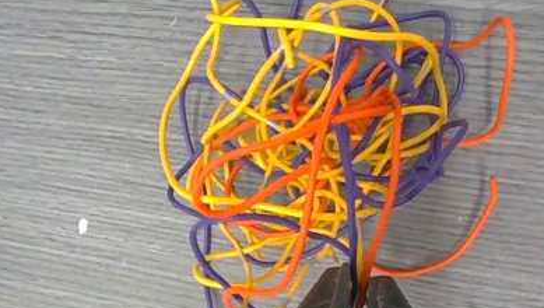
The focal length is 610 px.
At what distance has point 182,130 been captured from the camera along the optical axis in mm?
223

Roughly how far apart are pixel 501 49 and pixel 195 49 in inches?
4.09

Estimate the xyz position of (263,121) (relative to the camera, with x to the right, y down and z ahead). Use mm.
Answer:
(-2, -9, 184)

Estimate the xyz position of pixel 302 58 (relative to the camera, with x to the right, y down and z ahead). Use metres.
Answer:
(0.010, -0.029, 0.193)

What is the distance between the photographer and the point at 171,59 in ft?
0.737

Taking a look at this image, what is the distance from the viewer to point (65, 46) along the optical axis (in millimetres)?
240

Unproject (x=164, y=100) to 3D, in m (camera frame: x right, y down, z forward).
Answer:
(-0.037, -0.018, 0.226)

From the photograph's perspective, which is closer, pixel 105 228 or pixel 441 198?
pixel 441 198

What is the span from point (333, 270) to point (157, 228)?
0.104 meters

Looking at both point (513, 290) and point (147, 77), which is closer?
point (513, 290)

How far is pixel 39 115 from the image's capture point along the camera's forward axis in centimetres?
24.5

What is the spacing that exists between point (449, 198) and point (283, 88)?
0.208 ft

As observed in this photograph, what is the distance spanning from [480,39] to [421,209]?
0.057m

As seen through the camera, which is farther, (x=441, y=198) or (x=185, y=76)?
(x=185, y=76)

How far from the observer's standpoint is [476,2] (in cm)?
18.6

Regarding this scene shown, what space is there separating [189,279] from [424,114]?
4.16 inches

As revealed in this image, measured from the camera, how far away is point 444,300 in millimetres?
193

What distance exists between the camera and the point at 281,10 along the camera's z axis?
0.687 feet

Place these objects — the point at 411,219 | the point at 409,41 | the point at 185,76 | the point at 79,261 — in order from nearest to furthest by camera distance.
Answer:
the point at 409,41
the point at 411,219
the point at 185,76
the point at 79,261

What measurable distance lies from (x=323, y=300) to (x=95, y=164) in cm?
14.2

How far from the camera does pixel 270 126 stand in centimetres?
18.4

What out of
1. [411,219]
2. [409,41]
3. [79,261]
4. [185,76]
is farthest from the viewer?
[79,261]

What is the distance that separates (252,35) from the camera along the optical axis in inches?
8.41
